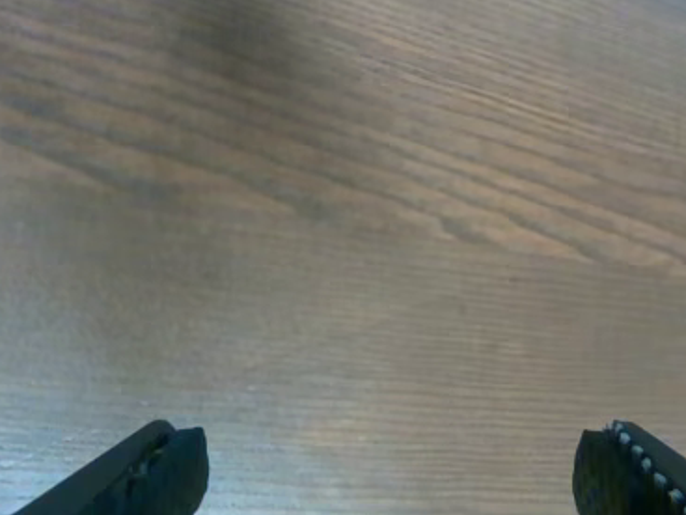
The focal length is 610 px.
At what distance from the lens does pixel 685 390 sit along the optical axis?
0.37 metres

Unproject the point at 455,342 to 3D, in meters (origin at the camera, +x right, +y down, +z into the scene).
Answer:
(0.060, 0.045, 0.320)

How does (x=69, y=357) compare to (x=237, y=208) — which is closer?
(x=69, y=357)

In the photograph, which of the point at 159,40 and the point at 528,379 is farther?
the point at 528,379

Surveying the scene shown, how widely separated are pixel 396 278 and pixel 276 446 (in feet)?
0.33

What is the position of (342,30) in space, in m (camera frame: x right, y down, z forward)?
(0.000, -0.122, 0.325)

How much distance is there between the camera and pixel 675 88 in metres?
0.40

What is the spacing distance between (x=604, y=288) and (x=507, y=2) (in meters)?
0.19

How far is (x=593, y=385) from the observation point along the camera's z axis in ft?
1.13

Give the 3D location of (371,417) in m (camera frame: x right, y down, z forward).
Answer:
(0.015, 0.078, 0.299)

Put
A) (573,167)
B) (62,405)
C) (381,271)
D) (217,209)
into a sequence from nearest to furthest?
(62,405) < (217,209) < (381,271) < (573,167)

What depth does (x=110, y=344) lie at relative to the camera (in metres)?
0.27

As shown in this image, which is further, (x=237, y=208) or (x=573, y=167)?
(x=573, y=167)

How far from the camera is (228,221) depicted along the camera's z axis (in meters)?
0.29

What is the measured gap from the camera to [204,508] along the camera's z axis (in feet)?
0.89

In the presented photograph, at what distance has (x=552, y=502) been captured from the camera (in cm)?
32.4

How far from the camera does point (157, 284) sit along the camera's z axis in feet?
0.91

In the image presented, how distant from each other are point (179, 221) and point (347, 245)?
0.267 feet

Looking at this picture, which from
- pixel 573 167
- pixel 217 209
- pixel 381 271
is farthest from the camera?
pixel 573 167

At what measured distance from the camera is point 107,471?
0.08m

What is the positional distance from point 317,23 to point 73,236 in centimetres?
16.2

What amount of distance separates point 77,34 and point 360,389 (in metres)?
0.21

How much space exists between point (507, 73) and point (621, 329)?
0.558 ft
